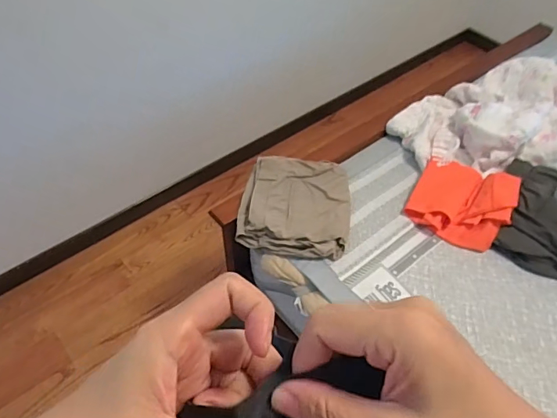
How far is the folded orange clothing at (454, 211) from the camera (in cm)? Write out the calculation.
Edges: (416, 183), (511, 222)
Real span ≈ 26.2 cm
Span in pixels = √((511 − 416)² + (222 − 183)²) = 103 px
Focal length ≈ 460 px
Depth = focal length × real span ÷ span in pixels = 460 × 26.2 ÷ 103 = 117.0 cm
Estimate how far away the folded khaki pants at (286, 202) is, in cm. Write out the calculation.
Edges: (238, 207), (351, 207)
Real span ≈ 28.2 cm
Span in pixels = 351 − 238 = 113 px
Depth = focal length × real span ÷ span in pixels = 460 × 28.2 ÷ 113 = 114.8 cm
